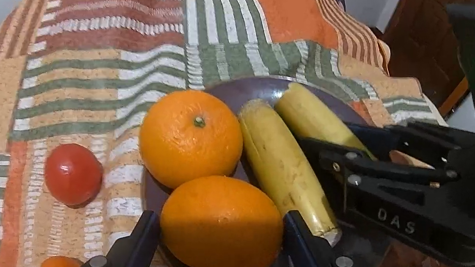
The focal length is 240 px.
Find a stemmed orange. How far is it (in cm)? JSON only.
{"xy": [190, 137], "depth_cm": 13.3}
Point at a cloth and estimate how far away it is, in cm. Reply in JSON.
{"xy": [112, 19], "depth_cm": 22.8}
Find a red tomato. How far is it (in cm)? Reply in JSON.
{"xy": [73, 172], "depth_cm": 14.5}
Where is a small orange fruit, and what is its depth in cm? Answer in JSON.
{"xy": [60, 265], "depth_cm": 11.2}
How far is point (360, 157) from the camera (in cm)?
11.8
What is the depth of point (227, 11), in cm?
28.0
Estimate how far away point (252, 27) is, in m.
0.273
